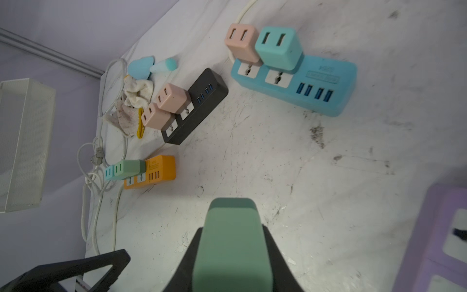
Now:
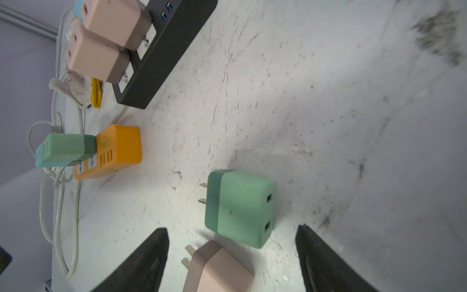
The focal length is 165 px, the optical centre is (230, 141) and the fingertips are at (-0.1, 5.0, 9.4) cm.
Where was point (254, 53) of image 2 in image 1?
[247, 125]
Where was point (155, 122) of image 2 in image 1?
[186, 154]
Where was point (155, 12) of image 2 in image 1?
[193, 96]
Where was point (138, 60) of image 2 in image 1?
[180, 120]
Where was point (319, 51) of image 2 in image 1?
[276, 131]
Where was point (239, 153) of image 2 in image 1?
[238, 177]
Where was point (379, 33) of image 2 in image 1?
[298, 129]
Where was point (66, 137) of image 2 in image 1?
[131, 162]
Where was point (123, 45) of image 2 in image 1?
[174, 112]
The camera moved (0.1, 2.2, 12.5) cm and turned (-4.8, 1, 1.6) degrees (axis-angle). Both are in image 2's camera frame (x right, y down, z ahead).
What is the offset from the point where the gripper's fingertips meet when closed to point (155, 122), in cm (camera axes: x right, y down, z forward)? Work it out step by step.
Same point in image 1: (186, 154)
Lens distortion: small
Corrected for the turn = (186, 154) rotated by (4.8, -1, -1.6) degrees = (183, 141)
Shift in x = 183 − 155 = 28 px
Pixels from centre = 183 − 230 = -47 px
Depth = (focal length × move right − pixels from centre × move ahead) ÷ shift = (165 × 0.1 − (-47) × 12.5) ÷ 28 = (16.5 − (-587.5)) ÷ 28 = 604 ÷ 28 = 21.6 cm
Right of the camera ≈ -9.8 cm
Down from the camera ≈ -2.3 cm
From the fingertips = (right, down, depth) − fingertips = (-9.8, -2.3, 21.6) − (-0.1, 5.0, 9.4) = (-9.7, -7.3, 12.2) cm
Is that point where the fingertips would close? no
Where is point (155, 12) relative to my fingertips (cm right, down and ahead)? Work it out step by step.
Same point in image 1: (193, 96)
Lens distortion: small
Corrected for the turn = (193, 96) rotated by (4.8, -1, -1.6) degrees = (187, 82)
Shift in y = 82 − 12 = 70 px
Pixels from centre = 82 − 141 = -59 px
Depth = (focal length × move down − pixels from centre × move ahead) ÷ shift = (165 × 2.2 − (-59) × 12.5) ÷ 70 = (363 − (-737.5)) ÷ 70 = 1100.5 ÷ 70 = 15.7 cm
Right of the camera ≈ -7.1 cm
Down from the camera ≈ -11.5 cm
From the fingertips = (right, down, depth) − fingertips = (-7.1, -11.5, 15.7) − (-0.1, 5.0, 9.4) = (-7.0, -16.5, 6.3) cm
Is that point where the fingertips would close? no
